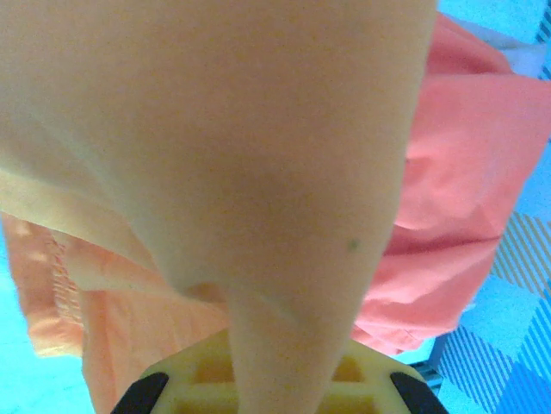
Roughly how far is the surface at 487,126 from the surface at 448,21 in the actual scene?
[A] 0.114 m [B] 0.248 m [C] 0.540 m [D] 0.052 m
A
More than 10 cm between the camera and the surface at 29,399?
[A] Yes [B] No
A
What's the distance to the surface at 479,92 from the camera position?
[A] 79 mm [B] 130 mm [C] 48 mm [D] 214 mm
D
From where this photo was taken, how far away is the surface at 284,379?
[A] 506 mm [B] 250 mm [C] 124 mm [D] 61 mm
D
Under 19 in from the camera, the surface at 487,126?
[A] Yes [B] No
A
